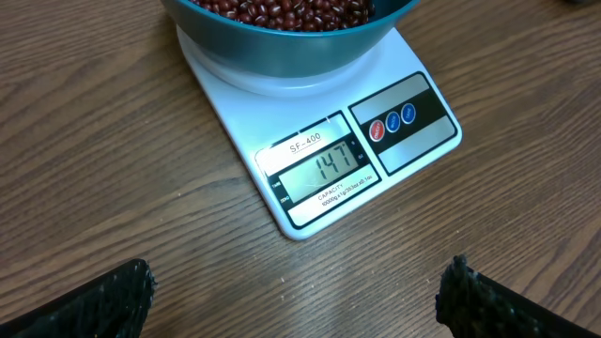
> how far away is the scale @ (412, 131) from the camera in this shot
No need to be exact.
22 cm
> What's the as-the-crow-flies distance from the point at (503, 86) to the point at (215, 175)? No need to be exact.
25 cm
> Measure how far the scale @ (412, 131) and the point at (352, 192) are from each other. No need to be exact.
6 cm
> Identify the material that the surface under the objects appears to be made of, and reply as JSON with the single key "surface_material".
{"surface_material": "wood"}
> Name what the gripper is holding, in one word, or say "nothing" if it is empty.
Nothing
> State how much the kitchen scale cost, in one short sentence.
I can't tell the scale's price from the photo.
